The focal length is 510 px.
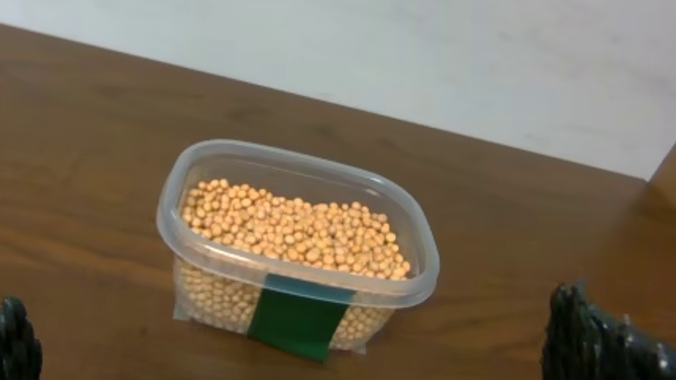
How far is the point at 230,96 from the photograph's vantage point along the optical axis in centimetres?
55.3

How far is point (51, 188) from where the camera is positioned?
1.144 ft

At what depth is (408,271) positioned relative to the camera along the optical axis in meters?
0.302

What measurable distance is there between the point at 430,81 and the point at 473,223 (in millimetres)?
222

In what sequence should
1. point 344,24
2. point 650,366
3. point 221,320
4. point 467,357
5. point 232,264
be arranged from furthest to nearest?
1. point 344,24
2. point 467,357
3. point 221,320
4. point 232,264
5. point 650,366

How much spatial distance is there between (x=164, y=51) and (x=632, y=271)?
0.527m

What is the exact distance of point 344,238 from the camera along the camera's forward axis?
1.038 ft

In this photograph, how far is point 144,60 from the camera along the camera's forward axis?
57.1 cm

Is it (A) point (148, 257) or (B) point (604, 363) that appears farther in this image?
(A) point (148, 257)

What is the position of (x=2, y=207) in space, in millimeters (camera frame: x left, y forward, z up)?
(225, 319, -12)

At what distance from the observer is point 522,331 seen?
37.3 centimetres

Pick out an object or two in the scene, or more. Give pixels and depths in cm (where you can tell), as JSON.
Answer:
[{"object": "clear tub", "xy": [167, 210]}, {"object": "beans", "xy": [293, 229], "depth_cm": 30.6}]

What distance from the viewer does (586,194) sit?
0.601m

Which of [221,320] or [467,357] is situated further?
[467,357]

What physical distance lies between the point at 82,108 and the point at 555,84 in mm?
542

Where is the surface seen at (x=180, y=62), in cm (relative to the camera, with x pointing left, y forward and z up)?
(18.6, 58.3, 15.1)

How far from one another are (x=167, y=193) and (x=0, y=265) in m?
0.115

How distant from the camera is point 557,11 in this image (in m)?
0.601
